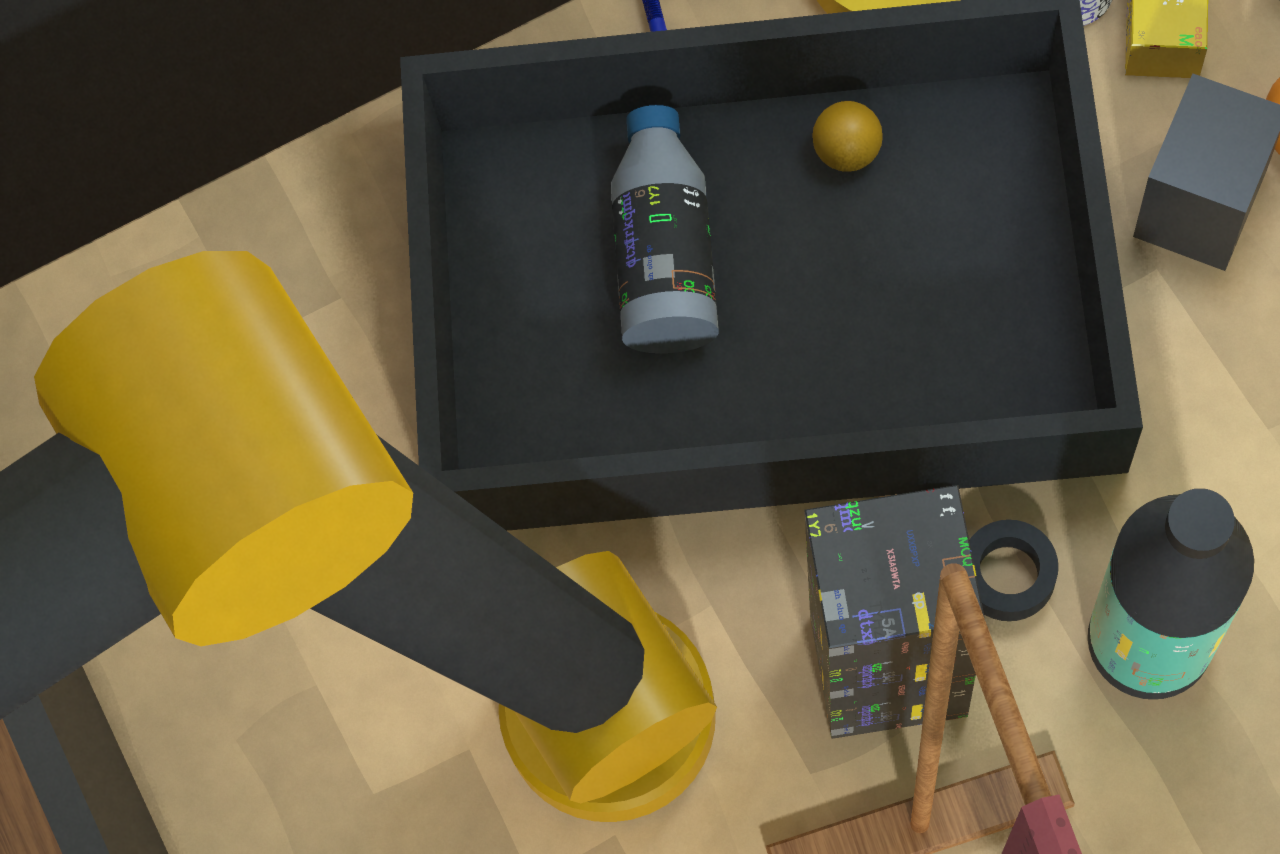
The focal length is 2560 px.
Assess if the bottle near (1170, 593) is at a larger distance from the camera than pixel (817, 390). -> No
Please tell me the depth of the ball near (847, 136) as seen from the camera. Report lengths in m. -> 1.4
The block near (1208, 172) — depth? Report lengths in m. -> 1.4
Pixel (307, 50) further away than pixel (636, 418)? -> Yes
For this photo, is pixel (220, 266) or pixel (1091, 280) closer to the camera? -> pixel (220, 266)
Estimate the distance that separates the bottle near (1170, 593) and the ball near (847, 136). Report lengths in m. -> 0.4
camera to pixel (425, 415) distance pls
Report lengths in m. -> 1.4
